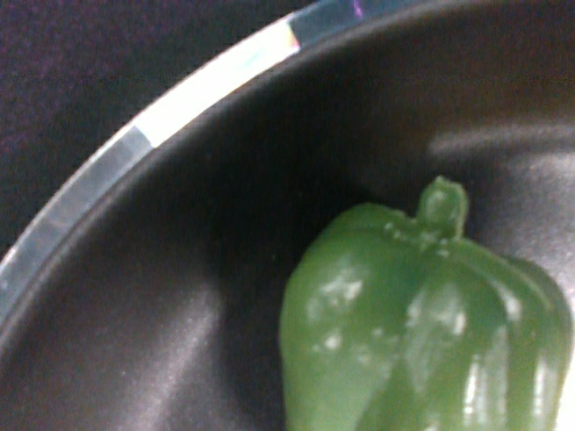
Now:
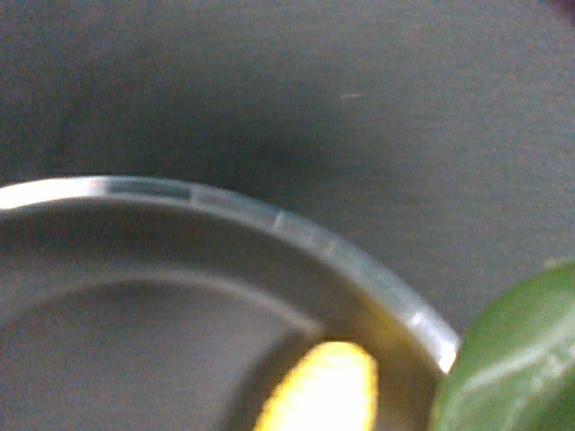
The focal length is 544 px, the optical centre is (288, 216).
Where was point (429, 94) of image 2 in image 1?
out of view
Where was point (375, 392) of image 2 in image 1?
out of view
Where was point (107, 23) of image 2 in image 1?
out of view
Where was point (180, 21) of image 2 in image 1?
out of view
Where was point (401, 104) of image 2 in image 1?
out of view
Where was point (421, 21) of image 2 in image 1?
out of view
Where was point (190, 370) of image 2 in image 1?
out of view
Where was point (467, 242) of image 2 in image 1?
out of view
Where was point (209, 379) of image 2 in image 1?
out of view
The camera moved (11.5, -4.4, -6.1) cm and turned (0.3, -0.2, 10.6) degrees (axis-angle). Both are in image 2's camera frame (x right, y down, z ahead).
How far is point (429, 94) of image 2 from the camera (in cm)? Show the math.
Match in image 1: out of view, so can't triangulate
Depth ≈ 17.7 cm
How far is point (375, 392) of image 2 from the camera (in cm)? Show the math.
Match in image 1: out of view, so can't triangulate
Depth ≈ 17.0 cm
